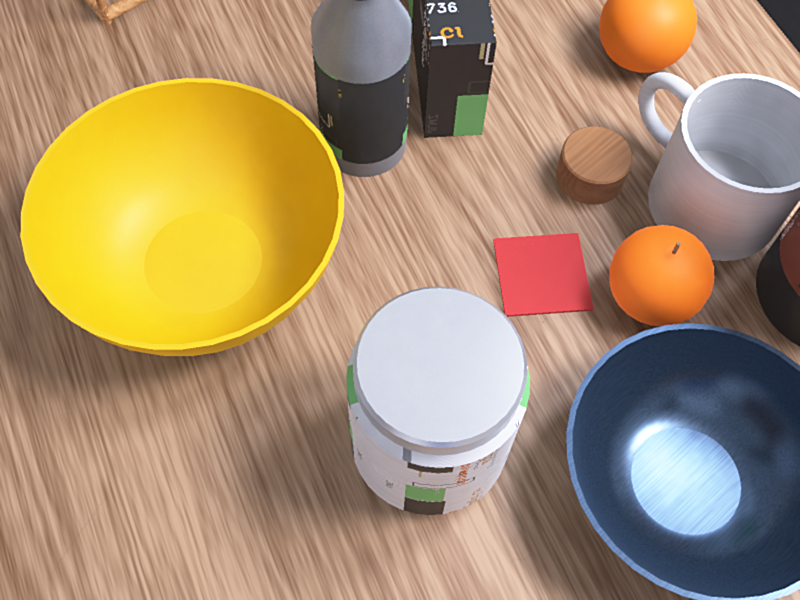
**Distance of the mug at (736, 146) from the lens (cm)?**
roughly 62.5 cm

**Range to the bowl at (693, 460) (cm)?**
roughly 53.6 cm

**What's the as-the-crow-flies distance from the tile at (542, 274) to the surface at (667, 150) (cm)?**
roughly 10.7 cm

